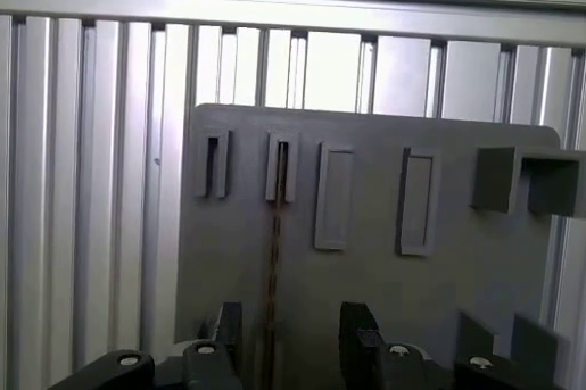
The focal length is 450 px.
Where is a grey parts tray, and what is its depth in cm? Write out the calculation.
Position in the image: (413, 218)
Opposite edges: (180, 264), (542, 286)
Size in the image = sqrt((542 - 180)^2 + (286 - 264)^2) = 363 px
True size ≈ 20.7 cm
Depth = focal length * true size / size in the image = 450 * 20.7 / 363 = 25.7 cm
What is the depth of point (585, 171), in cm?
21.2
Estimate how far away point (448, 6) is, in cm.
25.4
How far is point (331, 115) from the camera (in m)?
0.245
